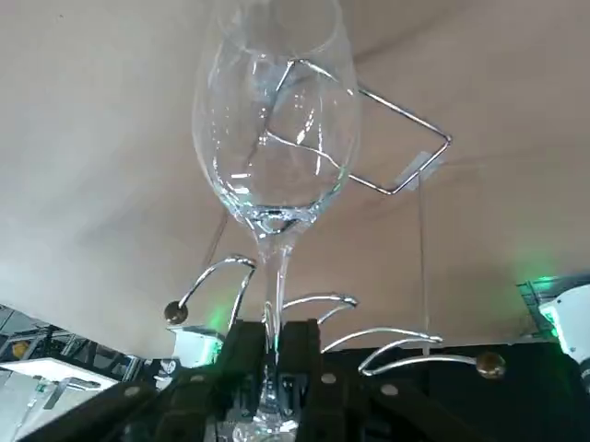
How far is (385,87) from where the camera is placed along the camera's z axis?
367 millimetres

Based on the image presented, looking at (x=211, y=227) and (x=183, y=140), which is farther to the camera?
(x=211, y=227)

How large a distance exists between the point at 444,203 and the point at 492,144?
4.31 inches

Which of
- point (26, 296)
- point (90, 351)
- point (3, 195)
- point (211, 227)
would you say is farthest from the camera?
point (90, 351)

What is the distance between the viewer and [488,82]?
1.123 feet

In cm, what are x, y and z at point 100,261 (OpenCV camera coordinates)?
(-46.9, 8.9, 84.5)

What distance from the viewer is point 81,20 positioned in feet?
1.207

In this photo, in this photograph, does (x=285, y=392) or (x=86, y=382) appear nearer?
(x=285, y=392)

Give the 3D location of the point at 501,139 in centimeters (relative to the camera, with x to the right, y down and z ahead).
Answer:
(22.4, -9.4, 38.9)

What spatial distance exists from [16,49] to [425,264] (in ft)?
2.094

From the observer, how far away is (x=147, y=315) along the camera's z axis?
1108 millimetres

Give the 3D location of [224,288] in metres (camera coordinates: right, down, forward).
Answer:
(-0.172, 0.150, 0.835)

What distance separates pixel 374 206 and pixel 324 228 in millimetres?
97

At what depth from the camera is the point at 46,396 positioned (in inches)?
116.18

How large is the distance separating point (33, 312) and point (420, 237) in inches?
56.98

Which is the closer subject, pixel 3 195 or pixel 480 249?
pixel 480 249

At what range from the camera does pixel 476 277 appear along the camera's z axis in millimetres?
610

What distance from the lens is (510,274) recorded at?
1.927 ft

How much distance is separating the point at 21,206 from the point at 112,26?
0.517 metres

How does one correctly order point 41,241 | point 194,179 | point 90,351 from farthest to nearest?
point 90,351
point 41,241
point 194,179

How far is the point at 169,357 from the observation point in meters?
1.489

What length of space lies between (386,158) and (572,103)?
189 millimetres

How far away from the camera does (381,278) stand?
0.670 metres
